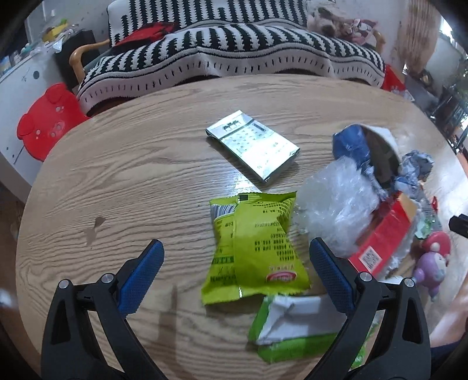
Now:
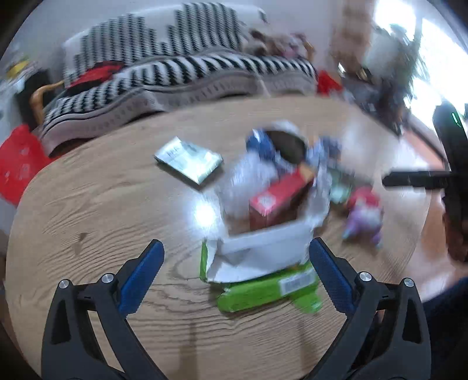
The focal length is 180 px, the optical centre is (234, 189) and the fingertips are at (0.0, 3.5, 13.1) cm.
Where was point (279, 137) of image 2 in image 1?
[374, 146]
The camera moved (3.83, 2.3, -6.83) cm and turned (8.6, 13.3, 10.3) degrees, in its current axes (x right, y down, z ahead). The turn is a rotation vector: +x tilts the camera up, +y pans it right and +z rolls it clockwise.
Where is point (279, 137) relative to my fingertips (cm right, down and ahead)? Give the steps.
In image 1: (374, 146)
Lens distortion: too large to triangulate
Depth ≈ 25.6 cm
Right of the camera ≈ 6.8 cm
Down from the camera ≈ -7.8 cm
From the fingertips = (right, down, depth) − fingertips = (6.8, -7.8, 25.6) − (0.0, 3.5, 13.1) = (6.8, -11.3, 12.5) cm
Between the fingers? no
